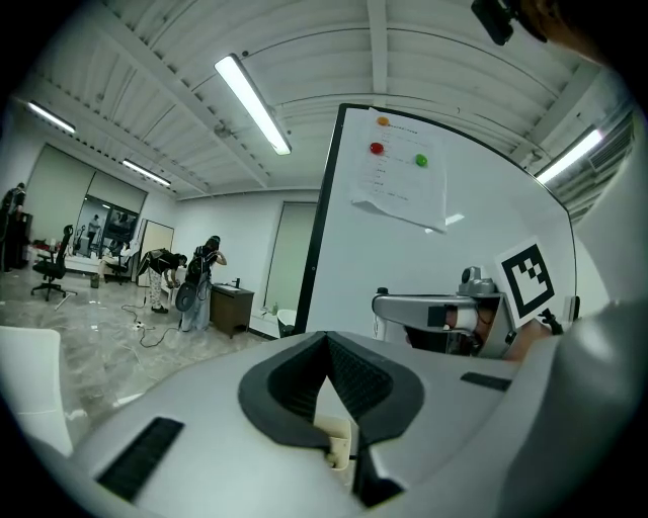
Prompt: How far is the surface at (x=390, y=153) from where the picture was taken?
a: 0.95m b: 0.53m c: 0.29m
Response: c

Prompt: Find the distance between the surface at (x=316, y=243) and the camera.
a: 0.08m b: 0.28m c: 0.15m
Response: b

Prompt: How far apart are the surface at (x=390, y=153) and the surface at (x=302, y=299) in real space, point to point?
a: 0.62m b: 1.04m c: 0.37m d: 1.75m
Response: c

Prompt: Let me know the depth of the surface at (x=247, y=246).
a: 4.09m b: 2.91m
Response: b

